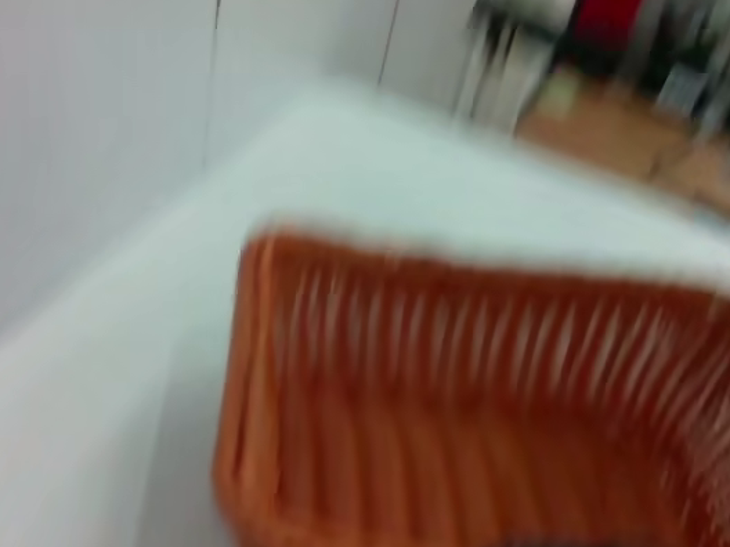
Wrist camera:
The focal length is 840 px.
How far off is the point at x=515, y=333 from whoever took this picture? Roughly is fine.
Roughly 48 cm.
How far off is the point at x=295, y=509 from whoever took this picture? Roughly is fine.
Roughly 42 cm.
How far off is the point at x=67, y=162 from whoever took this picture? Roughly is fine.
Roughly 46 cm.
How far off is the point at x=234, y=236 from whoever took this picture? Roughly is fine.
Roughly 59 cm.
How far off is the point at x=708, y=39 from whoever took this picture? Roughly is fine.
Roughly 327 cm.
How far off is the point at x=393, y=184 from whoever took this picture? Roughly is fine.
Roughly 68 cm.
